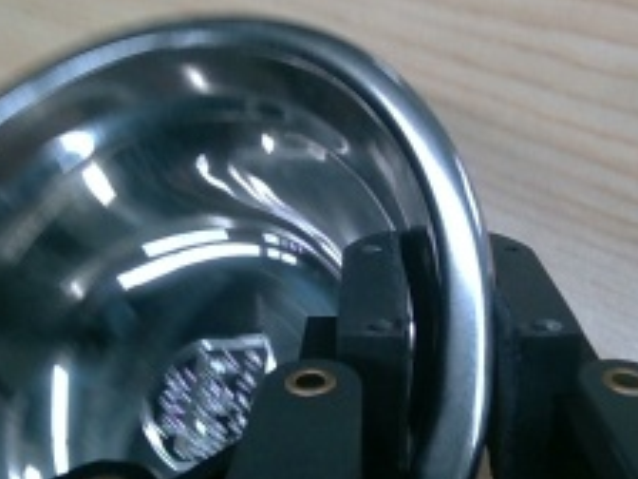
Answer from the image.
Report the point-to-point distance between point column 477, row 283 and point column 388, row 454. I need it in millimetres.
25 millimeters
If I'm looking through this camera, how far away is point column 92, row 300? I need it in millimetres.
169 millimeters
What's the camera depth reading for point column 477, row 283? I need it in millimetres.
82 millimeters
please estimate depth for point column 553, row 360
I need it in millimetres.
71 millimeters
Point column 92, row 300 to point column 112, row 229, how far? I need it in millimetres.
19 millimeters
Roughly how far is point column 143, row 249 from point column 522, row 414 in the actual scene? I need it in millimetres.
119 millimeters
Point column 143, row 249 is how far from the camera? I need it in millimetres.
168 millimeters
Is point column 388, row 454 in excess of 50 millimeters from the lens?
yes
